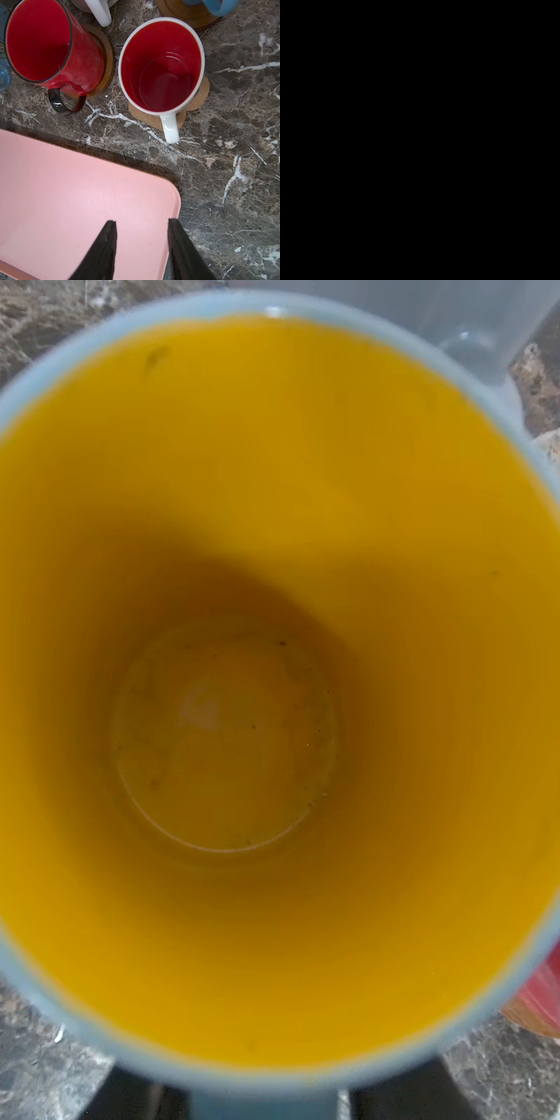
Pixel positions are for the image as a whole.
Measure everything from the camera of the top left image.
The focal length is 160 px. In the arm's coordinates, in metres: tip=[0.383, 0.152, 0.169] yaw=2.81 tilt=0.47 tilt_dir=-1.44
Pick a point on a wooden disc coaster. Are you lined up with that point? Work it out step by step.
Wooden disc coaster: pixel (108, 61)
Going straight down, the gripper lands at: (163, 167)
Error right in the picture ≈ -0.084 m
Error up in the picture ≈ 0.155 m
Picture right, in the arm's axes = (cos(yaw), sin(yaw)) = (cos(2.81), sin(2.81)) = (-0.946, 0.326)
Picture up, in the arm's axes = (-sin(yaw), cos(yaw)) = (-0.326, -0.946)
Move = error right × picture right + error up × picture up = -0.084 × (-0.946, 0.326) + 0.155 × (-0.326, -0.946) = (0.029, -0.174) m
Goal = tip + move = (0.383, 0.152) + (0.029, -0.174) = (0.412, -0.022) m
Distance to move = √(0.029² + (-0.174)²) = 0.176 m
Lined up (within 0.02 m)? 0.176 ≥ 0.02, so no
